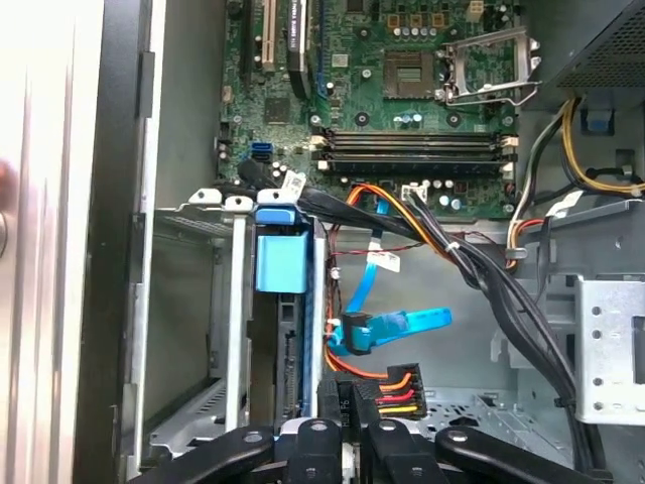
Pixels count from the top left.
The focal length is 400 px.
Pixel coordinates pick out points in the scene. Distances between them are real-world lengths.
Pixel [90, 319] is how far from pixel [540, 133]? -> 13.8 inches
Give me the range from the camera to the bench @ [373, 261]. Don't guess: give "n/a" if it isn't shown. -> n/a
